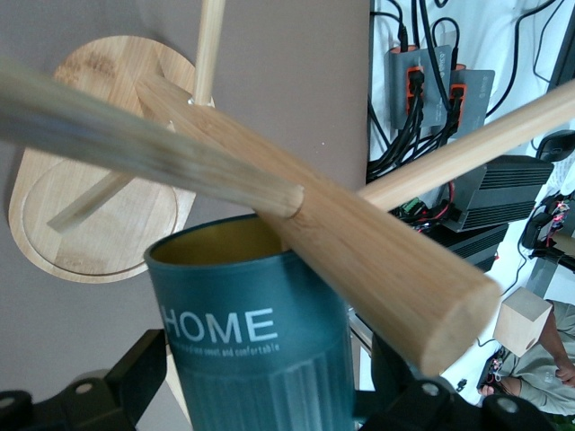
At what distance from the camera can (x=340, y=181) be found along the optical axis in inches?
17.49

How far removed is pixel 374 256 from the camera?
0.249 feet

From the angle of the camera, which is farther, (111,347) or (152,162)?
(111,347)

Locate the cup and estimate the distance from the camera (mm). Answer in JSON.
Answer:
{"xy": [257, 332], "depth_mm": 105}

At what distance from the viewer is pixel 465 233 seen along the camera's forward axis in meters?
0.611

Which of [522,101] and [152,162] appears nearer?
[152,162]

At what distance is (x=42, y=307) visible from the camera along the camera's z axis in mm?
316

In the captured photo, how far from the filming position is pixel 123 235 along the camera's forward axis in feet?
1.039

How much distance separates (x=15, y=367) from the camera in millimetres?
329

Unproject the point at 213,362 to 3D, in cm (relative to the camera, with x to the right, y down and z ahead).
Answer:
(-2.5, 4.6, 11.1)

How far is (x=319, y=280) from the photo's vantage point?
109mm

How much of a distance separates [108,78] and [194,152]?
0.782ft

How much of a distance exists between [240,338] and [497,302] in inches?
2.76

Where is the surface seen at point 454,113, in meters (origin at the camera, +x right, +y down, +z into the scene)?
(0.208, -0.135, 0.440)

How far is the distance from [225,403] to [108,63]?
248 mm

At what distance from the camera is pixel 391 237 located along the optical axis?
0.253 ft

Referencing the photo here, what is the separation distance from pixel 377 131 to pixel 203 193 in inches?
16.25
